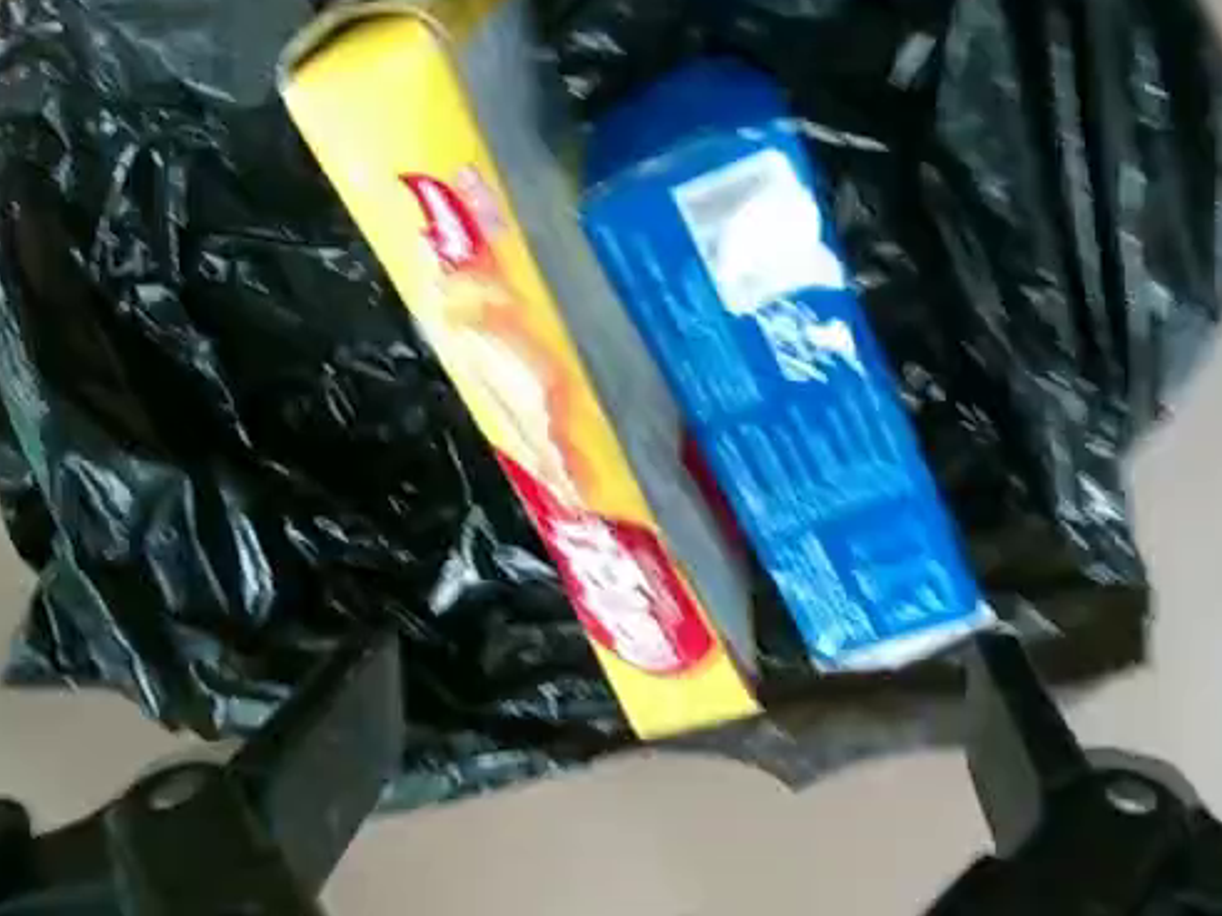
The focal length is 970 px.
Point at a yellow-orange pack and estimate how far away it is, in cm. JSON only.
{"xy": [429, 115], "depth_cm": 18.0}
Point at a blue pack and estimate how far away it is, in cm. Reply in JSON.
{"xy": [705, 227], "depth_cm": 22.3}
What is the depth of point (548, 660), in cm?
35.2
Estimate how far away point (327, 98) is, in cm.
17.8
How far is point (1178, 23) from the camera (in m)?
0.24
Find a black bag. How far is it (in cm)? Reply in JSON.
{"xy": [242, 471], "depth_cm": 31.5}
